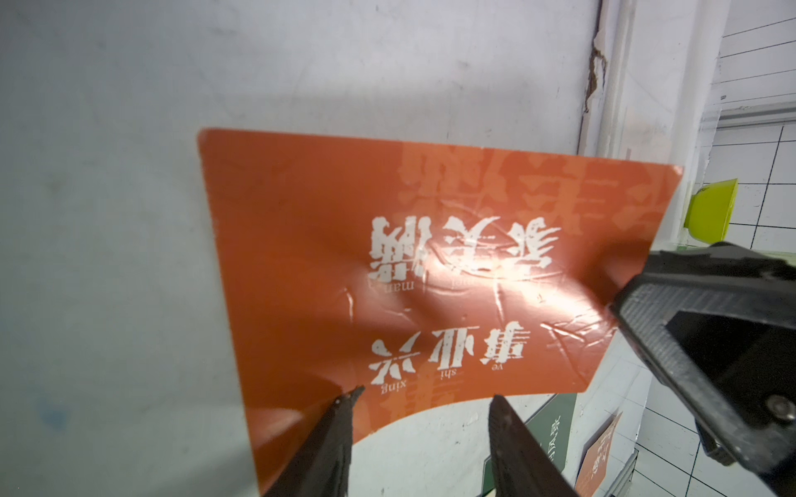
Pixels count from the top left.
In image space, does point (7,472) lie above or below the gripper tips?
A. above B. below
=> B.
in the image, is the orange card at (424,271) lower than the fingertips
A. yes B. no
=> B.
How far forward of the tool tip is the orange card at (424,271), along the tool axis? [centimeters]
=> 1.2cm
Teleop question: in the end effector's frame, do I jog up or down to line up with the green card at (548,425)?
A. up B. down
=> B.
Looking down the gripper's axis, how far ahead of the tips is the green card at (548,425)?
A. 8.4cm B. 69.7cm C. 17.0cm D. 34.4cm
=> A.
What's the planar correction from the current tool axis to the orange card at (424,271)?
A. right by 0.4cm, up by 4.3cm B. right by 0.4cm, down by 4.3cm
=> A.
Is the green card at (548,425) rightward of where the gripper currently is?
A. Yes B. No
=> A.
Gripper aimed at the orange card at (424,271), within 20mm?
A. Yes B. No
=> B.
